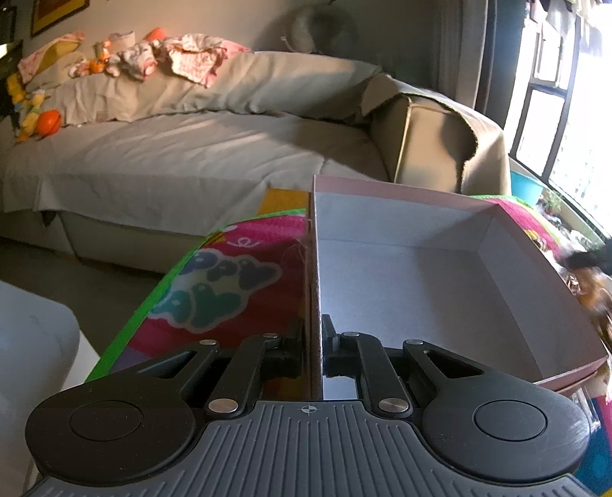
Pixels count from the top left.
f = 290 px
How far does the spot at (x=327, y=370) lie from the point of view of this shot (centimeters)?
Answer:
approx. 10.0 centimeters
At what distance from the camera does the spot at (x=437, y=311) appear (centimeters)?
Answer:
approx. 20.8 centimeters
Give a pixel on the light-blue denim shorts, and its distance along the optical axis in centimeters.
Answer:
no light-blue denim shorts in view
